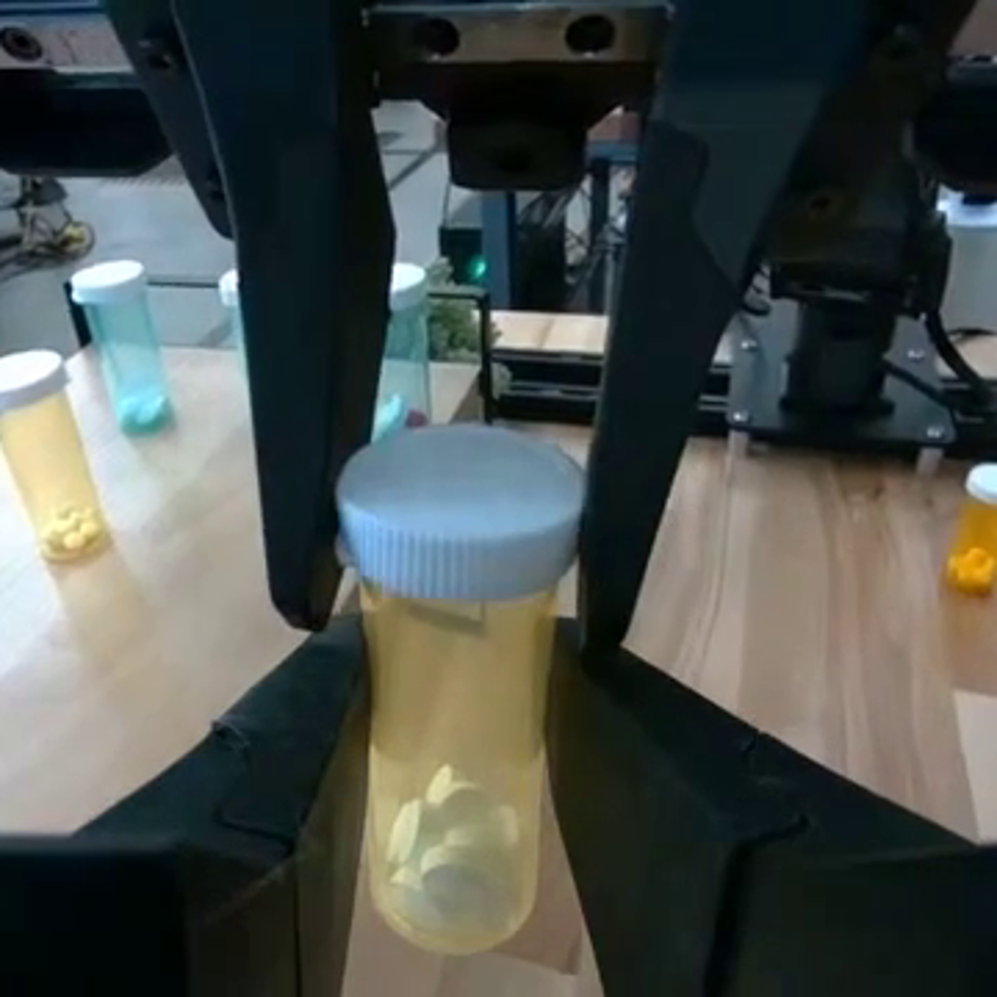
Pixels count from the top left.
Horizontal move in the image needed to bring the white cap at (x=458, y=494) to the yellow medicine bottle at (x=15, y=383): left.
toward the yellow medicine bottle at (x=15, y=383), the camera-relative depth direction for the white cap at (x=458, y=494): farther
